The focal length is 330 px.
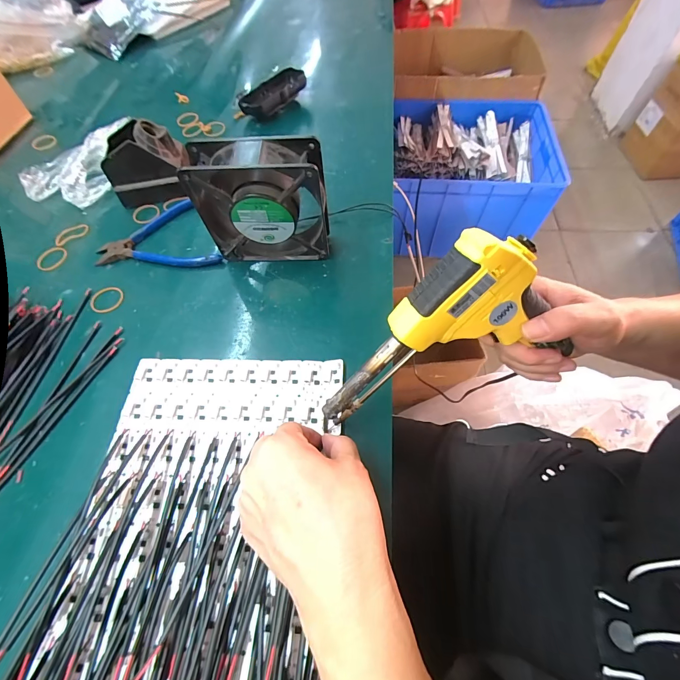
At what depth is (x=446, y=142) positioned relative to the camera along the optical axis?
4.056 feet

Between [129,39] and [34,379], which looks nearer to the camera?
[34,379]

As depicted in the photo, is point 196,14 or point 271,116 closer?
point 271,116

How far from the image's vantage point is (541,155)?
1.276 meters

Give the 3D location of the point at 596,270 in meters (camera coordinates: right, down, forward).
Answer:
(1.112, -0.301, 1.443)

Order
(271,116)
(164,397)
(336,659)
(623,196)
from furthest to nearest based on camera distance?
(623,196) → (271,116) → (164,397) → (336,659)

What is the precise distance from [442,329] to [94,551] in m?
0.296

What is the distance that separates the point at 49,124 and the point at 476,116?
1.463 metres

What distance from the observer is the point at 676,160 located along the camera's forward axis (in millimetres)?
1567

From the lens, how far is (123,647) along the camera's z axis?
0.210 m

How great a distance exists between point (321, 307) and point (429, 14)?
88.76 inches

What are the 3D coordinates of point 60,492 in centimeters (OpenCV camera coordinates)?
(-22.4, 12.2, 26.7)

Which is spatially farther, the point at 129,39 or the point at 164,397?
the point at 129,39

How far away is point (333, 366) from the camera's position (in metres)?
0.305

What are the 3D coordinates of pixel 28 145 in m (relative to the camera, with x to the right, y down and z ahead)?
(-0.488, -0.305, 0.523)

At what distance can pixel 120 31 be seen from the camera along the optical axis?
2.165 ft

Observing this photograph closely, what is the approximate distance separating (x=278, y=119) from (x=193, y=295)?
13.15 inches

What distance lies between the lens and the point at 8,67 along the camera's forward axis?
2.126 ft

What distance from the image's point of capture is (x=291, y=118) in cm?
52.0

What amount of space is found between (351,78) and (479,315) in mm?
576

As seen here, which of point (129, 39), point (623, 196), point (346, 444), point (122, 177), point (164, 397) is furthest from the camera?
point (623, 196)

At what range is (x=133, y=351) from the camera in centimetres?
32.5
